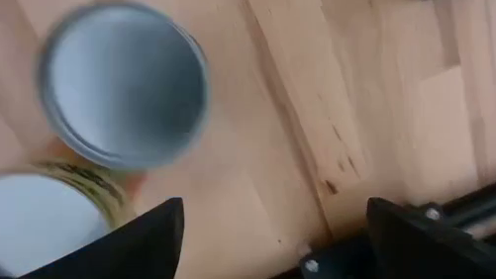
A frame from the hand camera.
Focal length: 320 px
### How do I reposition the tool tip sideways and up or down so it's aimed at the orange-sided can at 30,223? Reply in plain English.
The offset is 9.7 centimeters to the left and 1.4 centimeters down.

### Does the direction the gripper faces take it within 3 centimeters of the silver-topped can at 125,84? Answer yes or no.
No.

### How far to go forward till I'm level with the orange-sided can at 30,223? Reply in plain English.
It's 1.3 centimeters.

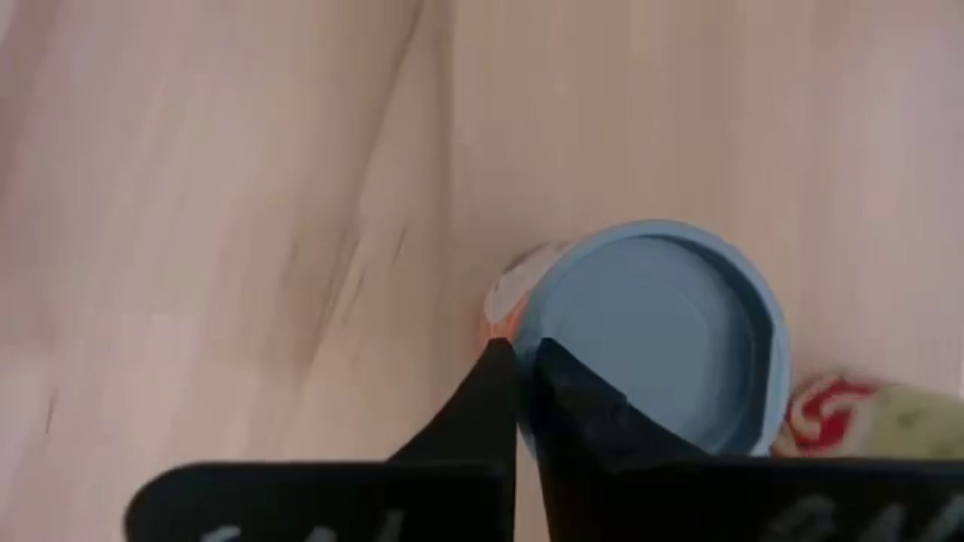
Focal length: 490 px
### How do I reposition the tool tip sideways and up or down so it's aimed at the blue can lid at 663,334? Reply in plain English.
The offset is 3.3 centimeters to the right and 0.2 centimeters up.

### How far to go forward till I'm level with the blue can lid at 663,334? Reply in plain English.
It's 0.6 centimeters.

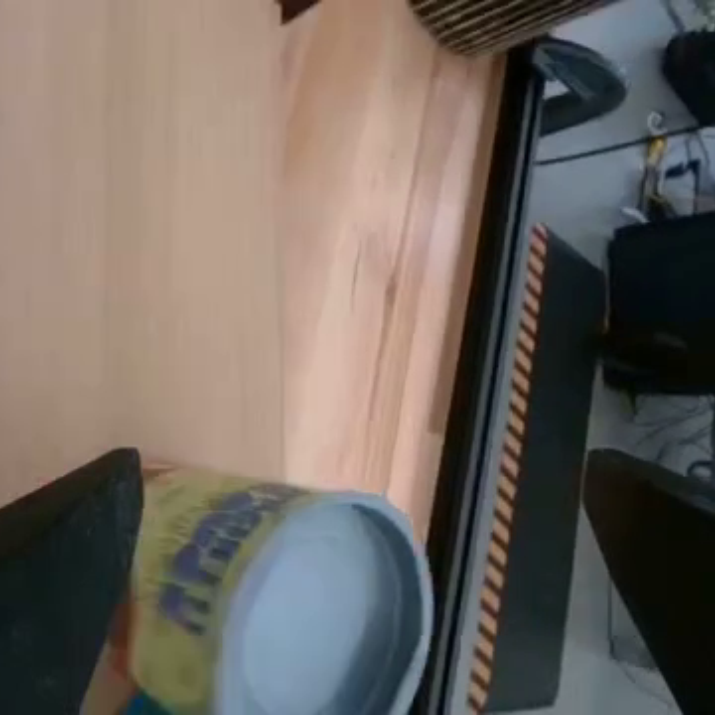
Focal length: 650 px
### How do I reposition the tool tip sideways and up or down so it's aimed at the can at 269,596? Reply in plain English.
The offset is 2.0 centimeters to the left and 4.0 centimeters down.

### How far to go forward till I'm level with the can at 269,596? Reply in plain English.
It's 1.5 centimeters.

